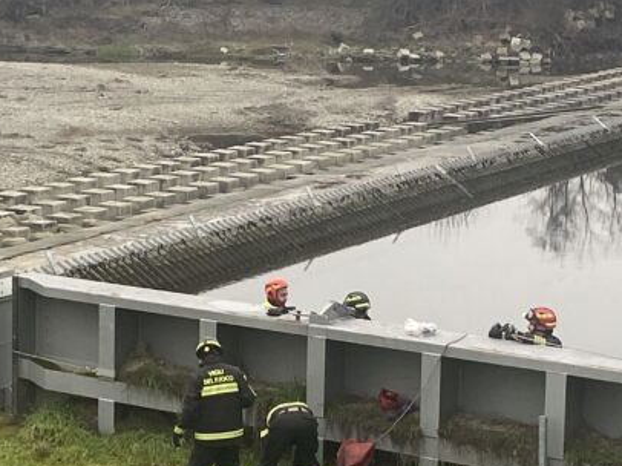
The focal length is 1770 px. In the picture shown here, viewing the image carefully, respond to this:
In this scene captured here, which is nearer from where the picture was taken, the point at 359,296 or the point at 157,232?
the point at 359,296

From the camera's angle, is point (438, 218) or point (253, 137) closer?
point (438, 218)

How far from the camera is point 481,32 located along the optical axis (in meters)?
57.3

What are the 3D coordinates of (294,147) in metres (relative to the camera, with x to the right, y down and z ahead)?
(-0.28, -1.49, 31.12)

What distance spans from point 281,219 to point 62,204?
3212 mm

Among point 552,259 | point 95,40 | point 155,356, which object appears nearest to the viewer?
point 155,356

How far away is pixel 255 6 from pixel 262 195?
34826mm

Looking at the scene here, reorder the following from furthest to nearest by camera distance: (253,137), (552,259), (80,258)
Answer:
(253,137)
(552,259)
(80,258)

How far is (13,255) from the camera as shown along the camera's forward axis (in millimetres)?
20514

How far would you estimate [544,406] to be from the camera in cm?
1213

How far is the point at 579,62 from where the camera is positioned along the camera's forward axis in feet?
183

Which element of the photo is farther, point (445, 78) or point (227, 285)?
point (445, 78)

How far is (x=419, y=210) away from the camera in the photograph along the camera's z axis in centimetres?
2912

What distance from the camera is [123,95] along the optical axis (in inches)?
1597

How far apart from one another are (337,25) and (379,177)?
31.1 meters

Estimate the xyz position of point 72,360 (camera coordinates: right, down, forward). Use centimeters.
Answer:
(-192, 103, 1414)

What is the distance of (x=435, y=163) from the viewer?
31002 millimetres

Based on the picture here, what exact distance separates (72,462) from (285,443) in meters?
1.97

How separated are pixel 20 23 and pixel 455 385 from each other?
155ft

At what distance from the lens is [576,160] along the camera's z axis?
35.5 metres

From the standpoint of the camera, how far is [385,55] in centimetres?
5422

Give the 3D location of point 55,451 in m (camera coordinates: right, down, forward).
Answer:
(-1.90, 1.62, 13.05)

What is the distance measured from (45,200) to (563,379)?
14.5 meters
